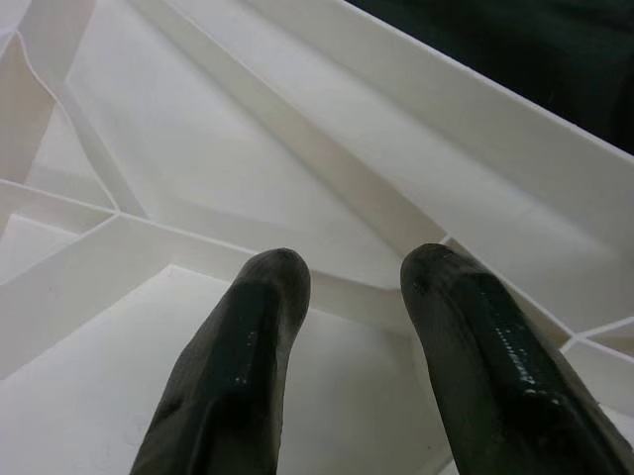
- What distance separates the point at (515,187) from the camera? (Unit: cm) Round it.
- The depth is 14 centimeters.
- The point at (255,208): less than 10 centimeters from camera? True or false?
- False.
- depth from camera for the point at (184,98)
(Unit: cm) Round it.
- It's 18 centimeters away.
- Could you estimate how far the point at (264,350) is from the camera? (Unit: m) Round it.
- It's 0.06 meters away.
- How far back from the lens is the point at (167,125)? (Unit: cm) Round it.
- 18 centimeters.
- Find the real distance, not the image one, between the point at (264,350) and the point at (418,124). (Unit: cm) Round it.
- I get 12 centimeters.
